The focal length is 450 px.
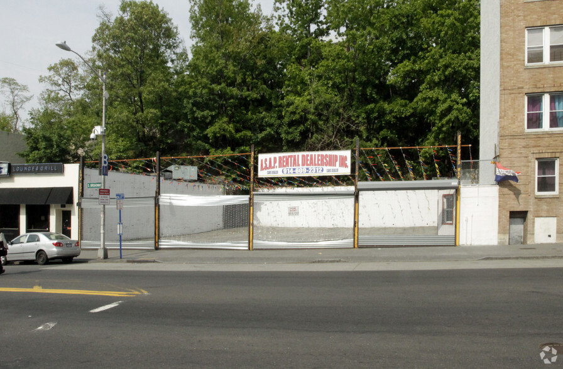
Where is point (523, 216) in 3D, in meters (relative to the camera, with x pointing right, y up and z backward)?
(10.91, -1.46, -20.27)

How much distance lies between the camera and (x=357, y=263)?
16594 millimetres

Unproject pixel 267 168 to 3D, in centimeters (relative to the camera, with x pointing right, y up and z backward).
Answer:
(-68, 77, -2169)

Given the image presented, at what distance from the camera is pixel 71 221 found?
26094mm

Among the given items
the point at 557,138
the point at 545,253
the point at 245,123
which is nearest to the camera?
the point at 545,253

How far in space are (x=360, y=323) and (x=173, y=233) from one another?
16.9 metres

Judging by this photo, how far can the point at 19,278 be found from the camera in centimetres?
1420

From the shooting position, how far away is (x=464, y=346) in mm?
6242

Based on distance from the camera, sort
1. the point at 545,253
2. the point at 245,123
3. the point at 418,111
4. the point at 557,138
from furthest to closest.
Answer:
the point at 245,123, the point at 418,111, the point at 557,138, the point at 545,253

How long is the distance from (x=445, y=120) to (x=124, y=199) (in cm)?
2377

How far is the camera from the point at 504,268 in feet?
44.4

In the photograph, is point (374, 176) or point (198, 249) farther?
point (374, 176)

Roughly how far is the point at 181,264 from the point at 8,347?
1140 cm

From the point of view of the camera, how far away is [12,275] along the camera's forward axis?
15055mm

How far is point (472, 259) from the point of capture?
1631 centimetres

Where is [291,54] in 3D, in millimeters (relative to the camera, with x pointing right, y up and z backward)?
(983, 13154, -45406)

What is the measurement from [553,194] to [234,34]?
3103cm

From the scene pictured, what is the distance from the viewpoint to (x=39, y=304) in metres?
9.76

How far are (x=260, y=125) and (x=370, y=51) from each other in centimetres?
1199

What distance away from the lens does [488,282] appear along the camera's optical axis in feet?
35.8

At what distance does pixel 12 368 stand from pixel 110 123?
37780 mm

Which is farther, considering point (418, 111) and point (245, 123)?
point (245, 123)
